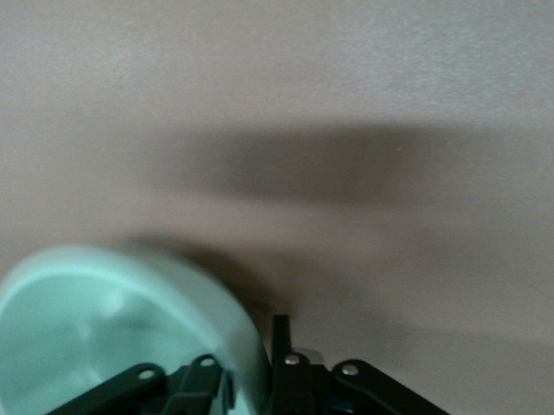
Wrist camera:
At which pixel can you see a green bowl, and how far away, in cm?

(101, 324), 18.0 centimetres

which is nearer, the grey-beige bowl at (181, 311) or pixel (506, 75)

There isn't a grey-beige bowl in this view.

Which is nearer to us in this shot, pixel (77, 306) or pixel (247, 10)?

Of pixel (247, 10) and pixel (77, 306), the one nearer the lens is pixel (247, 10).

